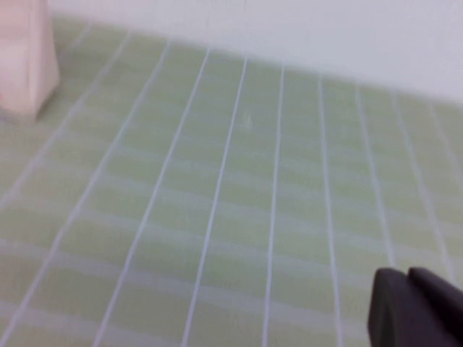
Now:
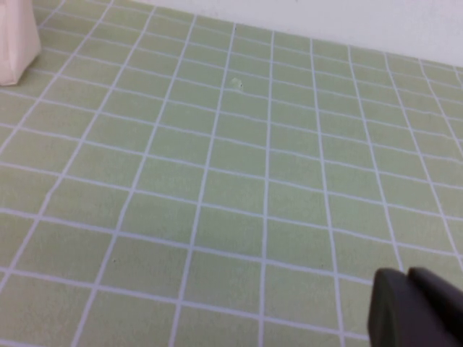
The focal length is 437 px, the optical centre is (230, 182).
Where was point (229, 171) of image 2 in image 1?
[236, 209]
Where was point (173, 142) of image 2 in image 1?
[183, 178]
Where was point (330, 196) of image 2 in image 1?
[334, 235]
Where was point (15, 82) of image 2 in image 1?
[34, 115]
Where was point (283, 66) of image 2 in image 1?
[293, 102]
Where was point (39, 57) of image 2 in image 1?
[58, 89]
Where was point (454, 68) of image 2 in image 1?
[461, 105]
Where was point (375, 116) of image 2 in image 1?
[381, 154]
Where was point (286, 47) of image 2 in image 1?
[295, 82]
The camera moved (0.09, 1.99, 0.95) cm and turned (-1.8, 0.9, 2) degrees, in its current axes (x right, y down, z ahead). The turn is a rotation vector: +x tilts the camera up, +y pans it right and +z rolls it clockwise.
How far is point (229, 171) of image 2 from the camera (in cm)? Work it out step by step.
In image 1: (236, 209)
Lens distortion: small
Corrected for the turn = (236, 209) rotated by (1.8, -0.9, -2) degrees = (230, 195)
Disparity in y = 195 - 171 = 24 px
Pixels from centre = 195 - 182 = 13 px
Depth = (focal length * move down - pixels from centre * move ahead) / disparity = (437 * 1.99 - 13 * 0.95) / 24 = (869.63 - 12.35) / 24 = 857.28 / 24 = 35.7 cm
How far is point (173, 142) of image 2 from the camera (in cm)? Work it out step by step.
In image 1: (183, 178)
Lens distortion: small
Corrected for the turn = (183, 178) rotated by (1.8, -0.9, -2) degrees = (176, 166)
Disparity in y = 166 - 142 = 24 px
Pixels from centre = 166 - 182 = -16 px
Depth = (focal length * move down - pixels from centre * move ahead) / disparity = (437 * 1.99 - (-16) * 0.95) / 24 = (869.63 - (-15.2)) / 24 = 884.83 / 24 = 36.9 cm
